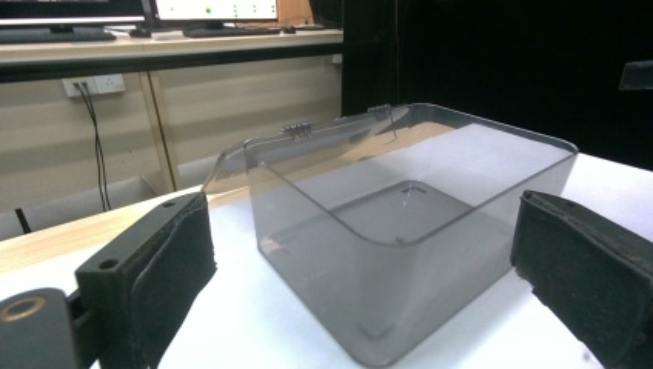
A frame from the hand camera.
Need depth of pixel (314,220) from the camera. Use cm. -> 19.5 centimetres
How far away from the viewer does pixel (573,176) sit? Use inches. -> 17.1 inches
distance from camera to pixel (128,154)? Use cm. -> 128.4 centimetres
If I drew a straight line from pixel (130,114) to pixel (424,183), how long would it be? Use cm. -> 121.1 centimetres
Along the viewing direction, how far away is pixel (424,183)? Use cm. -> 41.4 centimetres
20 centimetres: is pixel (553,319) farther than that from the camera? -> yep
